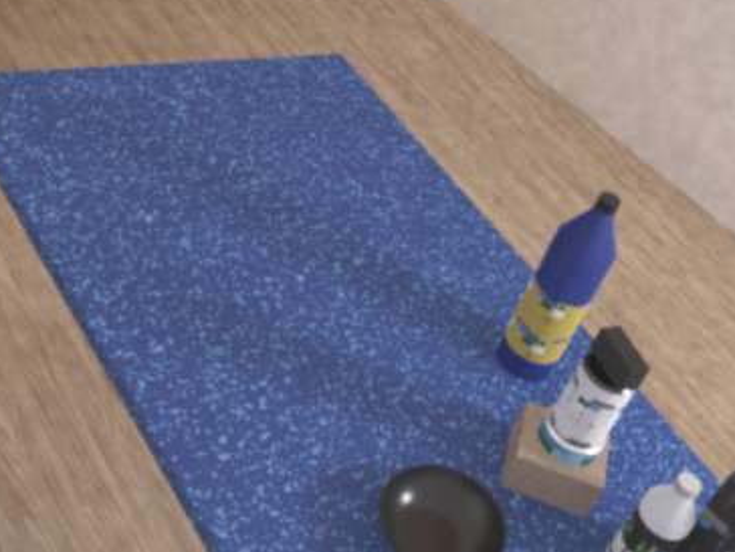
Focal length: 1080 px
The estimated depth of the bottle at (655, 528) from the camera is 1.26 m.
From the viewpoint of this photo, the can at (588, 405) is 1.29 m away.
The distance from the camera to the point at (530, 336) comes out to 1.50 m.
The real-world distance between the bottle at (655, 528) and the can at (588, 405) is approximately 0.17 m.
Measured from the camera, the farther of the point at (592, 455) and the point at (134, 476) is the point at (134, 476).
The camera is separated from the point at (663, 457) by 1.51 m.
The distance between the lens and the point at (606, 425) is 1.31 m.
